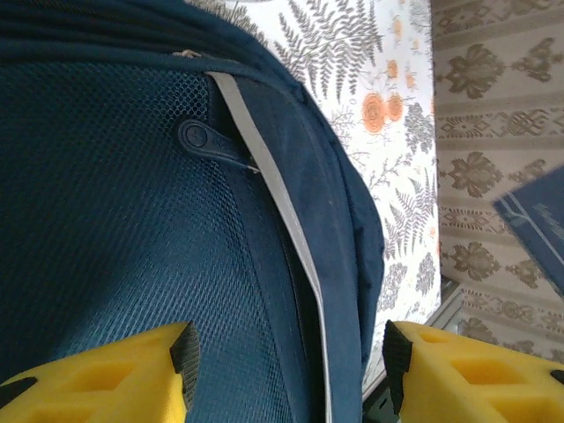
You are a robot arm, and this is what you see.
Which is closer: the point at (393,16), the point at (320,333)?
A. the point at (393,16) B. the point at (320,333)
B.
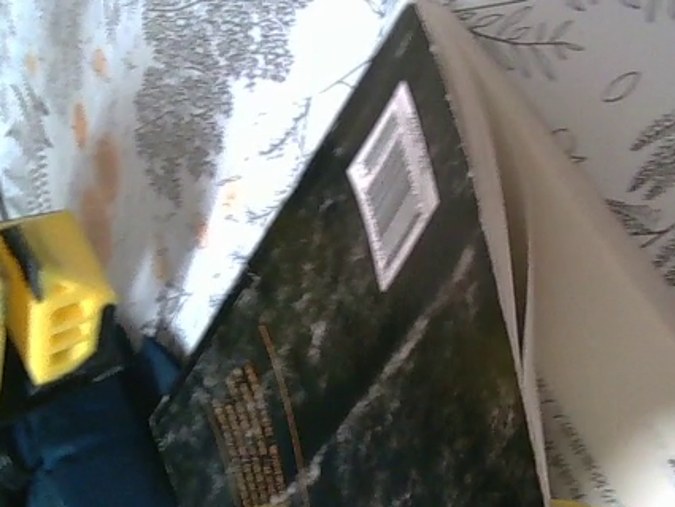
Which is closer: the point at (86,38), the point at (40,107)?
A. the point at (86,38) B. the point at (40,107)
A.
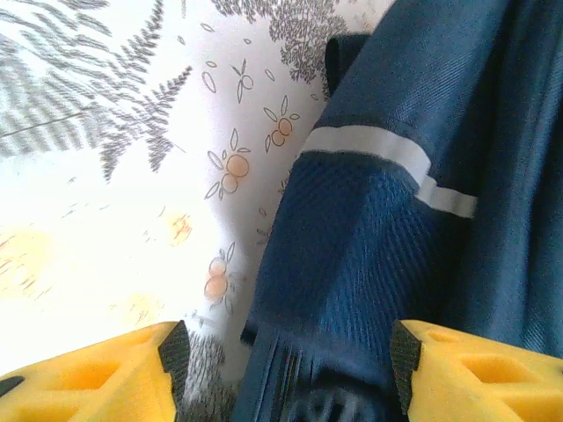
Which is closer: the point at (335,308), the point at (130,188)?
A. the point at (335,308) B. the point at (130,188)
A.
